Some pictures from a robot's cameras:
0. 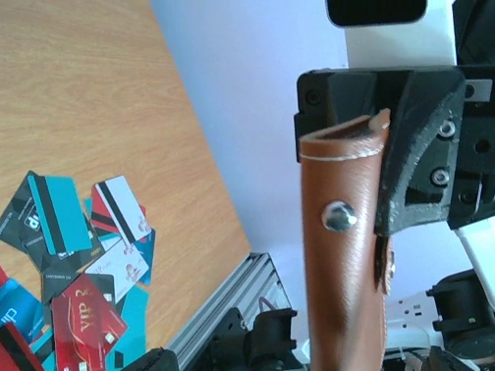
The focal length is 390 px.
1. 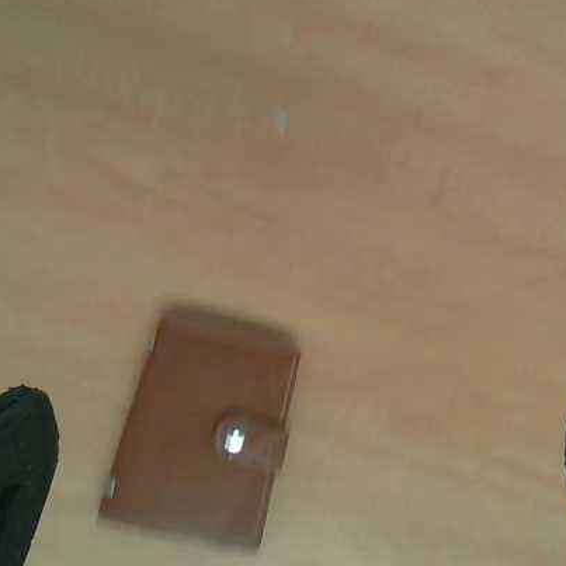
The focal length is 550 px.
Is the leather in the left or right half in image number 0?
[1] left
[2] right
2
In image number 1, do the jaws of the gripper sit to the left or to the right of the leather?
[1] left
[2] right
2
